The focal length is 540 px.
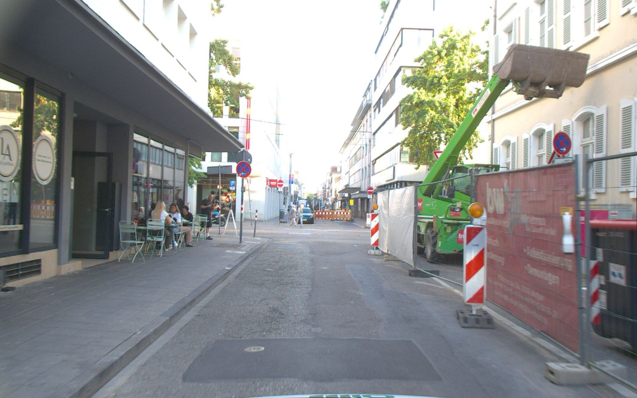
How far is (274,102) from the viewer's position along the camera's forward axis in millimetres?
58502

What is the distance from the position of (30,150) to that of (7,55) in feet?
4.65

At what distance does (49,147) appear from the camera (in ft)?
30.5

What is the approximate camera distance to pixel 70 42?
7650mm

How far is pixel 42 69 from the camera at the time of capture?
28.8 ft

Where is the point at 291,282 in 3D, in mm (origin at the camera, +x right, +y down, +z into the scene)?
(-631, 1628, 10561)

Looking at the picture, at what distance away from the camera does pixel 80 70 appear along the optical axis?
9.27 m

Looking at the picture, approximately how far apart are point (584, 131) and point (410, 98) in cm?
2373

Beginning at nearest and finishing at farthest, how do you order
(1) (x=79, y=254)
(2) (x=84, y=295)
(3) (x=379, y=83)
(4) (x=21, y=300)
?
(4) (x=21, y=300), (2) (x=84, y=295), (1) (x=79, y=254), (3) (x=379, y=83)

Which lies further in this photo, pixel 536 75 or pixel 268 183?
pixel 268 183

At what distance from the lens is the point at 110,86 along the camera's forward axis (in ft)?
34.3

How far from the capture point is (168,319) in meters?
6.96

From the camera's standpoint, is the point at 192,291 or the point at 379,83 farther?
the point at 379,83

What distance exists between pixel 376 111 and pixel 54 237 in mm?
53465

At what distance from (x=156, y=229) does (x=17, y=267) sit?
571cm

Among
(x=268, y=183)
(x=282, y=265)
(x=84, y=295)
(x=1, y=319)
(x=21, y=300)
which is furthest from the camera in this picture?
(x=268, y=183)

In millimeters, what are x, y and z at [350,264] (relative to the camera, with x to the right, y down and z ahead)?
(701, 1709, 13924)

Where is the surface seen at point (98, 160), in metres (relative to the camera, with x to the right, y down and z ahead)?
(-5.27, -0.79, 12.55)

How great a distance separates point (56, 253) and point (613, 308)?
28.7 ft

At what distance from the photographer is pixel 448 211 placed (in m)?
15.7

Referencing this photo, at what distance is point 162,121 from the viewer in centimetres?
1474

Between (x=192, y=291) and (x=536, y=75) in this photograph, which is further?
(x=536, y=75)

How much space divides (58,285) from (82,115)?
13.0 ft
